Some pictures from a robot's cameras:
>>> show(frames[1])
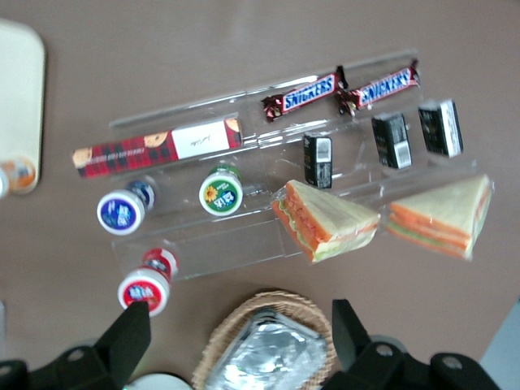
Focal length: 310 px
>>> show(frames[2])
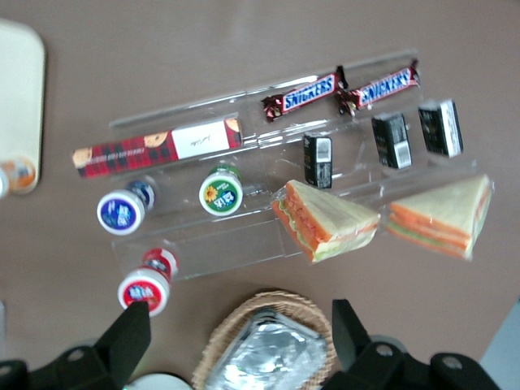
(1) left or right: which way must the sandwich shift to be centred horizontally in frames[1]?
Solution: left
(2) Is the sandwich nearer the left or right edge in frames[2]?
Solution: right
